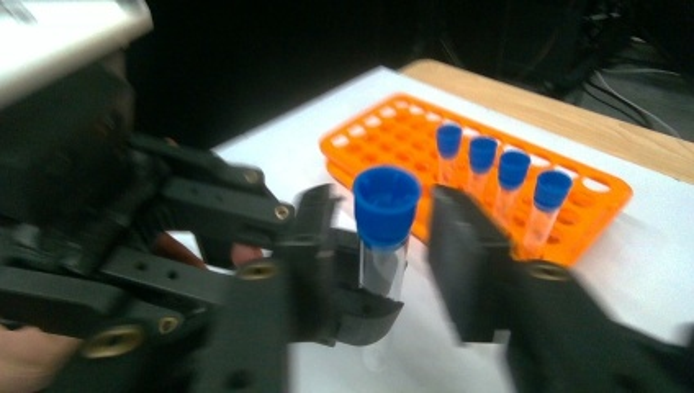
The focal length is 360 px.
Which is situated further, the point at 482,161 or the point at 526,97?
the point at 526,97

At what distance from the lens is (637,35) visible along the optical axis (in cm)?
165.3

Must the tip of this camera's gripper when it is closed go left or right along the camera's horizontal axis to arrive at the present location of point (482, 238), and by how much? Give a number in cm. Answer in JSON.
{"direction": "right", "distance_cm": 2.6}

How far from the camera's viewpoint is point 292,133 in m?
0.47

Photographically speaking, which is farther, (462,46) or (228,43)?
(462,46)

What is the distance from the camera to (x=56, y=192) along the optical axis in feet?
0.24

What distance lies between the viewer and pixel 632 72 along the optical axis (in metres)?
1.59

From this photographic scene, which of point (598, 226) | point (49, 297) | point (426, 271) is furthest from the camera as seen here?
point (426, 271)

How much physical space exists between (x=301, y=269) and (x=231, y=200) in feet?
0.11

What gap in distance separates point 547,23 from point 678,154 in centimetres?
115.1

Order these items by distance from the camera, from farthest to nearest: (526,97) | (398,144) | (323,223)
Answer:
(526,97), (398,144), (323,223)

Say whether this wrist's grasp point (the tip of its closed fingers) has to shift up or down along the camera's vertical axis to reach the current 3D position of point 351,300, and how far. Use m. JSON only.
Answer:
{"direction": "down", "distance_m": 0.019}

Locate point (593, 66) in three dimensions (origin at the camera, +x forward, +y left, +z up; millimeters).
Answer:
(1548, -1084, 569)

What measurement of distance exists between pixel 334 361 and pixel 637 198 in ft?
0.96

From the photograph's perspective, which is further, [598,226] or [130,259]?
[598,226]

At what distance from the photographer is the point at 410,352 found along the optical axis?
24.3cm

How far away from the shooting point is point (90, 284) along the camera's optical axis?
7.8 cm

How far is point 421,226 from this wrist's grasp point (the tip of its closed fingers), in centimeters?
18.7

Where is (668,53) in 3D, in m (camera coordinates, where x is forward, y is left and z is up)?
(1.371, -1.247, 0.552)

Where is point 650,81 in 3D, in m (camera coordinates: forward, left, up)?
(1.519, -1.308, 0.494)

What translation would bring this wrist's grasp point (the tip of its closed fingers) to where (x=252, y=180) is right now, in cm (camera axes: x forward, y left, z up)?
(0.9, 4.1, 1.2)

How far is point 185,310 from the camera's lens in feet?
0.27

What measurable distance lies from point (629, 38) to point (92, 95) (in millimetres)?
2222

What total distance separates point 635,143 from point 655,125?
49.84 inches

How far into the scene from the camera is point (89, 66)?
77 millimetres

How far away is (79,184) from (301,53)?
1.17m

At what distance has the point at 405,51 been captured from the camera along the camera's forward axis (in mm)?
1537
